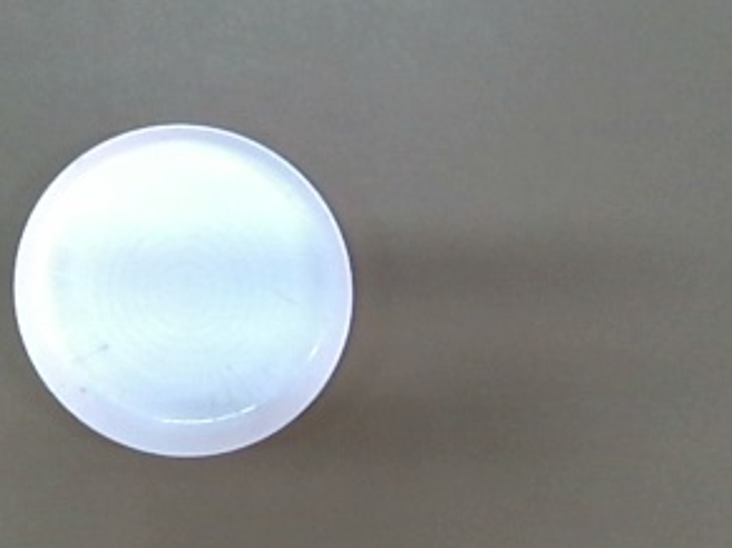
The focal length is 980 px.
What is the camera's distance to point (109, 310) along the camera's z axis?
1.758 feet

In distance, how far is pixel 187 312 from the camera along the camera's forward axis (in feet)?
1.771

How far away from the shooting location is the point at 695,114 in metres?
0.543

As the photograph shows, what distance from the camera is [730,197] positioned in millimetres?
551

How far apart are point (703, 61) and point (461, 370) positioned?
210mm

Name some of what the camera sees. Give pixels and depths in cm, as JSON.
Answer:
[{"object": "pink plate", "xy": [187, 290], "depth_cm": 53.7}]

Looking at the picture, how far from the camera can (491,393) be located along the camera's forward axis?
56.2 centimetres

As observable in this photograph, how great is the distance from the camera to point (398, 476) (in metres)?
0.567

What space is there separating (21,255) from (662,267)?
353 millimetres

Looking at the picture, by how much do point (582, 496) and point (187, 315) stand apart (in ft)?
0.826

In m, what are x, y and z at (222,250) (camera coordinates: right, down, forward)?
(-0.080, -0.013, 0.534)

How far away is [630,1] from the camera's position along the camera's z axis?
1.740ft

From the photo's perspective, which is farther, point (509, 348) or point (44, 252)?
point (509, 348)

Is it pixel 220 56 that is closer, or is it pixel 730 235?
pixel 220 56

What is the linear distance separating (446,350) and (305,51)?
7.20 inches

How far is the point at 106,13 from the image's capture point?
1.681 ft

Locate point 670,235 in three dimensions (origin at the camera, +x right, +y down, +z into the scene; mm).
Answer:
(166, -21, 553)
